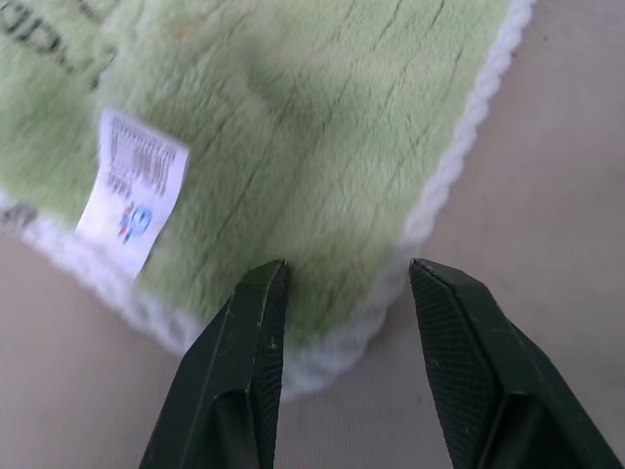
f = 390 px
I'm about to grab the white printed label at (132, 191). How wide is it?
Answer:
About 20 mm, judging by the image.
What does the white printed label at (132, 191) measure lengthwise?
Answer:
34 mm end to end.
